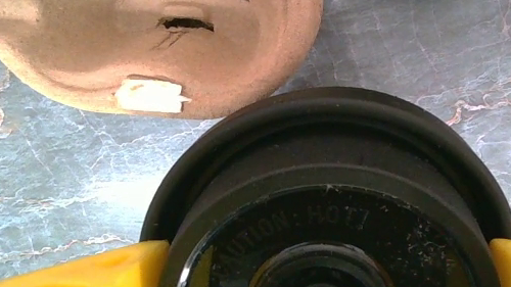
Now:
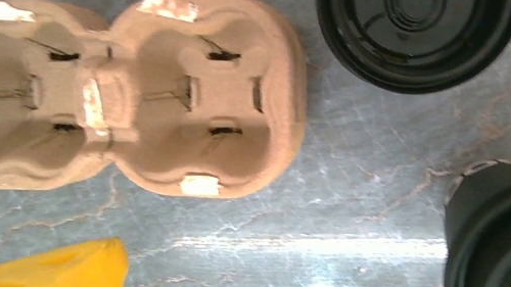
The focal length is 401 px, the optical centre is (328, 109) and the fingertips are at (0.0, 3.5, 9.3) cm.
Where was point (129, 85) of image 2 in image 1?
out of view
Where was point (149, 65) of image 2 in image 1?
out of view
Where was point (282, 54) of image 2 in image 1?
out of view
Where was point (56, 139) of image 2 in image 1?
out of view
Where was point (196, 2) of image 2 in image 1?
out of view
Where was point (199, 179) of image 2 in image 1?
[151, 85]
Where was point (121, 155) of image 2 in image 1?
[6, 39]
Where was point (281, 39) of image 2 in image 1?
out of view
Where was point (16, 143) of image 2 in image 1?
out of view
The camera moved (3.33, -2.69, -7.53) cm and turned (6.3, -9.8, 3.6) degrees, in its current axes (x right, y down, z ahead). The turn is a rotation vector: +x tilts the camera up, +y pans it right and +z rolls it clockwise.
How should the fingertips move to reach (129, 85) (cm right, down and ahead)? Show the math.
Match in image 1: out of view, so can't triangulate
Depth ≈ 21.2 cm
Right of the camera = (x - centre x) × depth / focal length = (129 - 328) × 21.2 / 401 = -10.5 cm
Down from the camera = (y - centre y) × depth / focal length = (85 - 109) × 21.2 / 401 = -1.3 cm
From the fingertips = (right, down, depth) - fingertips = (-10.5, -1.3, 21.2) - (0.0, 3.5, 9.3) = (-10.5, -4.8, 11.9) cm
Would closing now pinch that exact spot? no
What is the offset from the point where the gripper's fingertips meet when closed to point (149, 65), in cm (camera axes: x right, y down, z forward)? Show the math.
Match in image 1: out of view, so can't triangulate
Depth ≈ 22.5 cm
Right of the camera = (x - centre x) × depth / focal length = (149 - 328) × 22.5 / 401 = -10.0 cm
Down from the camera = (y - centre y) × depth / focal length = (65 - 109) × 22.5 / 401 = -2.5 cm
From the fingertips = (right, down, depth) - fingertips = (-10.0, -2.5, 22.5) - (0.0, 3.5, 9.3) = (-10.0, -6.0, 13.2) cm
Would closing now pinch that exact spot? no
